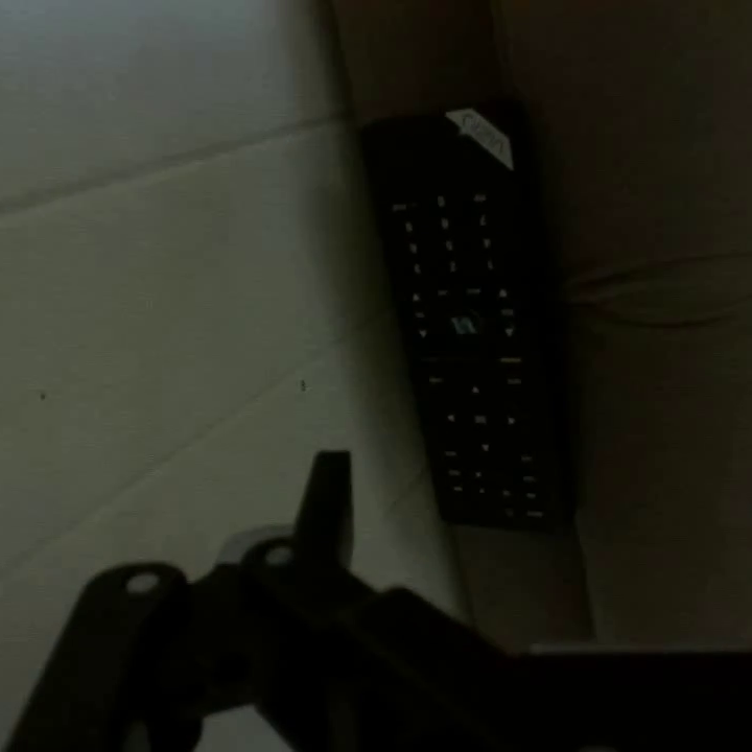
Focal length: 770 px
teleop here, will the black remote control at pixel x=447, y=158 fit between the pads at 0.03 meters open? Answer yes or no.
no
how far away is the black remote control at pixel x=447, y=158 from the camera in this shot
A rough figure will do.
10 inches
